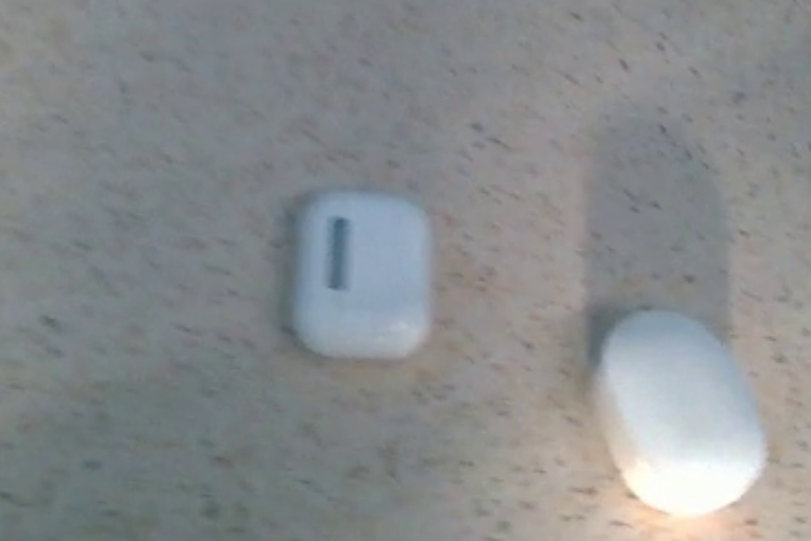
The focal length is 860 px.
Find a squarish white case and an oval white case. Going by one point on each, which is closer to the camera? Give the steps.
Squarish white case: pixel (361, 273), depth ≈ 26.9 cm
Oval white case: pixel (678, 410), depth ≈ 24.3 cm
Comparison: 24.3 < 26.9
Closer: oval white case
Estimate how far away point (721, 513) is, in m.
0.255
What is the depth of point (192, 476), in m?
0.256
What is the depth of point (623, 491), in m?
0.258
